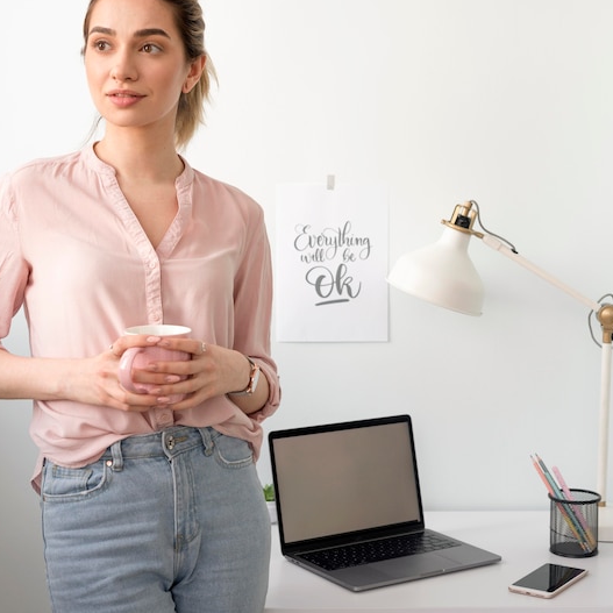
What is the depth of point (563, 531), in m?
1.50
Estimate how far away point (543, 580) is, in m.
1.37
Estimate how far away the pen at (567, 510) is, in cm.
148.5
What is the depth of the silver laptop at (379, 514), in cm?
155.0
